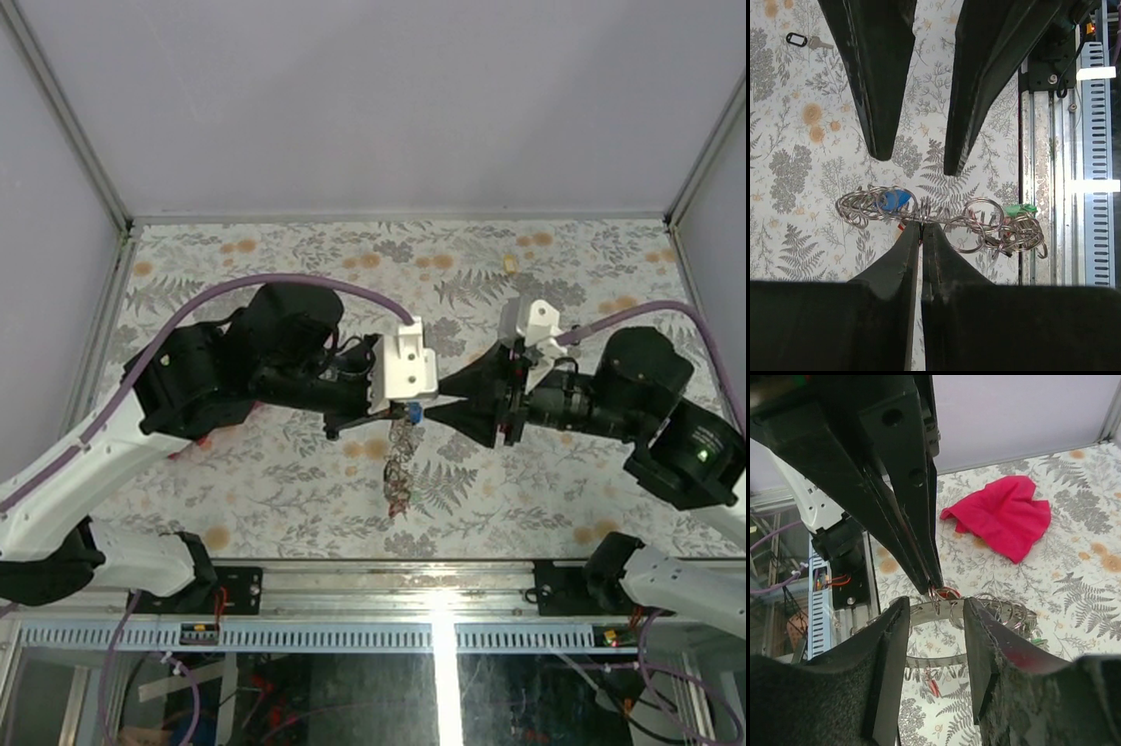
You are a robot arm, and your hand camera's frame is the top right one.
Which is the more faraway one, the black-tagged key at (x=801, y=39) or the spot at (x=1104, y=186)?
The black-tagged key at (x=801, y=39), it's more distant.
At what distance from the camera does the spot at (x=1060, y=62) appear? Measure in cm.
Depth: 46.9cm.
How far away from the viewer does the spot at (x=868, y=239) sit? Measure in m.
Somewhere near 0.507m.
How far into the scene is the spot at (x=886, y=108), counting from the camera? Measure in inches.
4.5in or so.
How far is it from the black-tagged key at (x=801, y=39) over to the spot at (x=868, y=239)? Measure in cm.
My estimate is 40.1cm.
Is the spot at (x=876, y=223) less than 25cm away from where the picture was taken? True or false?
false
